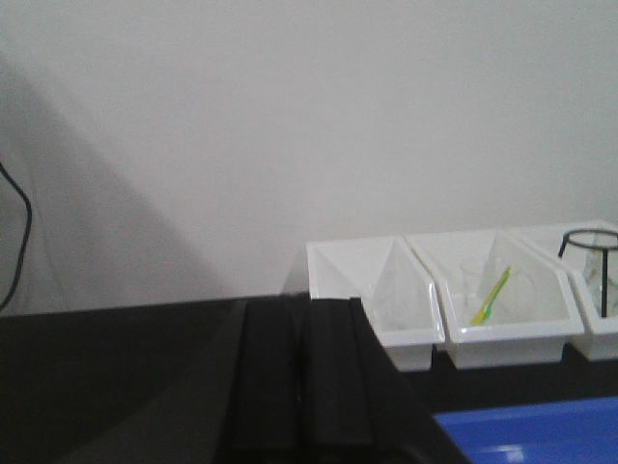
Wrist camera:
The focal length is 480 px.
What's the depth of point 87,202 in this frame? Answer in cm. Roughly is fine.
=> 82 centimetres.
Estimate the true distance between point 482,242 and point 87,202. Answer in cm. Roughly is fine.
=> 66 centimetres.
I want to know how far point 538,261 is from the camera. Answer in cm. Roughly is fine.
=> 64 centimetres.
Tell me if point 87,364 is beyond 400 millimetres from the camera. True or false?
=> True.
